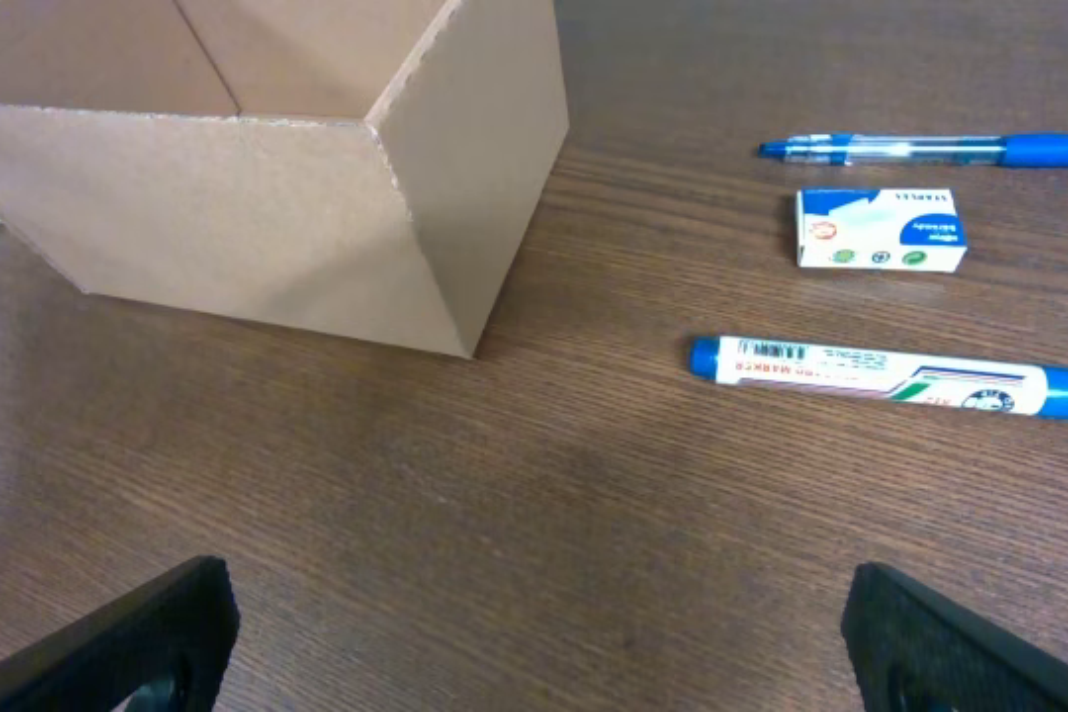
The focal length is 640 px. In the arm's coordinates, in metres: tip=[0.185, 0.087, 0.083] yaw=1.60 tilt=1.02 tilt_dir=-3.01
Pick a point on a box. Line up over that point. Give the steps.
Box: pixel (260, 159)
Where the gripper would land: (596, 675)
Error right in the picture ≈ -0.077 m
Error up in the picture ≈ 0.111 m
Picture right, in the arm's axes = (cos(yaw), sin(yaw)) = (cos(1.60), sin(1.60)) = (-0.029, 1.000)
Picture up, in the arm's axes = (-sin(yaw), cos(yaw)) = (-1.000, -0.029)
Move = error right × picture right + error up × picture up = -0.077 × (-0.029, 1.000) + 0.111 × (-1.000, -0.029) = (-0.109, -0.080) m
New position = tip + move = (0.185, 0.087) + (-0.109, -0.080) = (0.076, 0.007) m
Distance to move = √((-0.109)² + (-0.080)²) = 0.135 m
Already lined up (within 0.02 m)? 0.135 ≥ 0.02, so no
